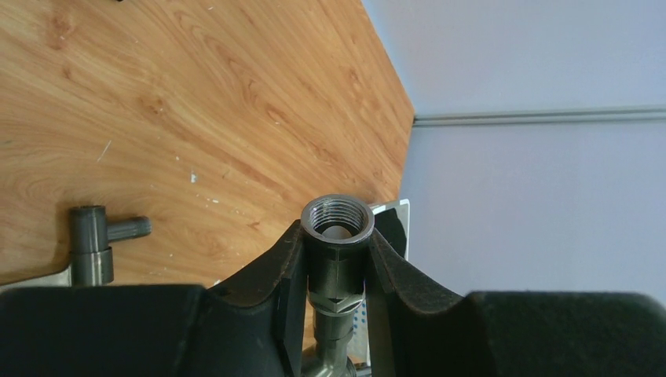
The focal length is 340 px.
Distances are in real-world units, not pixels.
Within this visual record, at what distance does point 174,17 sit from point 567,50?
29.79 inches

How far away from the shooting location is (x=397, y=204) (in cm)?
70.6

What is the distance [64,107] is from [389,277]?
307 mm

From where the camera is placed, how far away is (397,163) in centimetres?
91.7

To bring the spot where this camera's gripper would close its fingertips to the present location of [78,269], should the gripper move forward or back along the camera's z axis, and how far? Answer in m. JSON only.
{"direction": "forward", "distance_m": 0.116}

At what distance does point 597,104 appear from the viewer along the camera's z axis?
2.752 feet

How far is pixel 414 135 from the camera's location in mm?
1076

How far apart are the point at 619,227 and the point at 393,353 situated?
0.930m

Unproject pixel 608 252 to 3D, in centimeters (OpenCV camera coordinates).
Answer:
(60.5, 13.6, 75.2)

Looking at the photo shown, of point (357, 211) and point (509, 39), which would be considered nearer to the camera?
point (357, 211)

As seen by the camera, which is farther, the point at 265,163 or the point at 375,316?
the point at 265,163

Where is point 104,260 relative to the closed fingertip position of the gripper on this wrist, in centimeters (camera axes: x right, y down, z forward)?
(-19.3, 3.8, 12.7)

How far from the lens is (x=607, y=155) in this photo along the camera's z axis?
2.690 feet

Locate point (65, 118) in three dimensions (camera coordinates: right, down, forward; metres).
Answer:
(-0.220, -0.059, 0.269)

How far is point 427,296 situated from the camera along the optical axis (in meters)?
0.075

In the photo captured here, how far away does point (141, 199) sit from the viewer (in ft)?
1.070

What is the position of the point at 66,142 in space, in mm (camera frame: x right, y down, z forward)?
(-220, -40, 271)

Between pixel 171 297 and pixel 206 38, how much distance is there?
1.342ft

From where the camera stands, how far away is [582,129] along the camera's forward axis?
34.06 inches

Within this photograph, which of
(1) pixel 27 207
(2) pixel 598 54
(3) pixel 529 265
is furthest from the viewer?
(3) pixel 529 265

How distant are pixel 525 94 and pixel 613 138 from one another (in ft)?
0.772

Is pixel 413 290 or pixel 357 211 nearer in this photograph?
pixel 413 290

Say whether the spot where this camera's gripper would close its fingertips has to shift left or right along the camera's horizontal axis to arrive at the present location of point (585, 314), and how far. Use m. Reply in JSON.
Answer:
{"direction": "right", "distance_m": 0.025}

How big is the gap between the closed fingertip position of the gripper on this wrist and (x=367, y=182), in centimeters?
62.0

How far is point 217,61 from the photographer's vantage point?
393 mm

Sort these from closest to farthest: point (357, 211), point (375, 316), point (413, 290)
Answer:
point (413, 290) → point (375, 316) → point (357, 211)

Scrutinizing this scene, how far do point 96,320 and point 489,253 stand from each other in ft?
3.061
